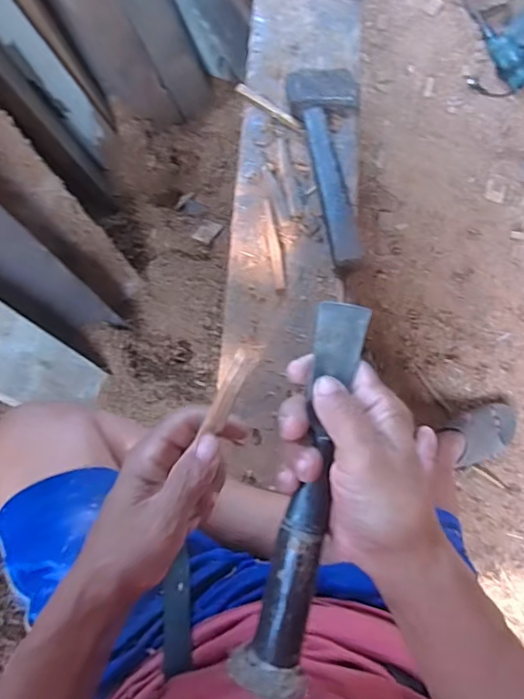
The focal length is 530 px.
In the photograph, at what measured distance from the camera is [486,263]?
134.1 cm

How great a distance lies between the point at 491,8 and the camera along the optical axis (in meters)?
1.438

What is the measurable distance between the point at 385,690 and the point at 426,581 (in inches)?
5.21

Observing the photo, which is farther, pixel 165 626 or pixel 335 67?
pixel 335 67

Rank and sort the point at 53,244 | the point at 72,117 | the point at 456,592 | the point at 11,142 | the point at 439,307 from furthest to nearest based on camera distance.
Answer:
the point at 439,307
the point at 72,117
the point at 53,244
the point at 11,142
the point at 456,592

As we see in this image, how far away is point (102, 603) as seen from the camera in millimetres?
359

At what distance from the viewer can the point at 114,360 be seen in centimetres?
109.5

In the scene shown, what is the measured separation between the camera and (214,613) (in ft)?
1.655

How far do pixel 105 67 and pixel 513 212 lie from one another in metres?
1.077

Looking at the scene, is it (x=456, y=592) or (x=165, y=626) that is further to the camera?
(x=165, y=626)

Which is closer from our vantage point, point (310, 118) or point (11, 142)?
point (310, 118)

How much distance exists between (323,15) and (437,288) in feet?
2.402

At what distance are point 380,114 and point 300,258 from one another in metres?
0.950

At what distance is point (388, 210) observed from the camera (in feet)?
4.544

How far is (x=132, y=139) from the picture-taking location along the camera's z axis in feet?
4.147

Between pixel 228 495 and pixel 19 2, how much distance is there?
1014 mm

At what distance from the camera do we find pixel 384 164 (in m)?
1.420

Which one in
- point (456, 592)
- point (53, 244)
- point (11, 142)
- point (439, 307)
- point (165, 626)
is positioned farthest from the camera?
point (439, 307)

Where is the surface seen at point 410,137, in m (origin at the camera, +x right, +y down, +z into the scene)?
(0.423, -0.605, 1.442)

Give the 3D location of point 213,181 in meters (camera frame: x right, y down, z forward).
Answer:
(-0.124, -0.440, 1.365)

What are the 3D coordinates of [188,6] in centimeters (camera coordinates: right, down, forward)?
(-17.9, -83.8, 124.7)

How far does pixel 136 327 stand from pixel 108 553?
0.871m

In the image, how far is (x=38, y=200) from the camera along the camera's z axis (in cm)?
96.2
